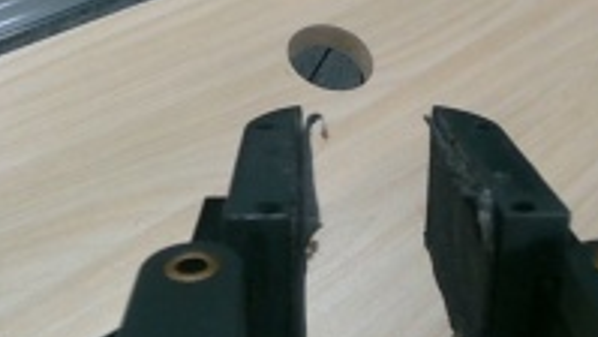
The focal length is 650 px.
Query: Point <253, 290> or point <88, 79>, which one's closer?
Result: point <253, 290>
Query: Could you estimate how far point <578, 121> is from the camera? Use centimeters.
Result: 37.2 centimeters
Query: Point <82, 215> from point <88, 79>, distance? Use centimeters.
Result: 7.5 centimeters
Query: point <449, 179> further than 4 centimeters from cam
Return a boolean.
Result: true
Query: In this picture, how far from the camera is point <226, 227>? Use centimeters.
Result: 7.9 centimeters
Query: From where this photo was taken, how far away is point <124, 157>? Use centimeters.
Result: 30.1 centimeters
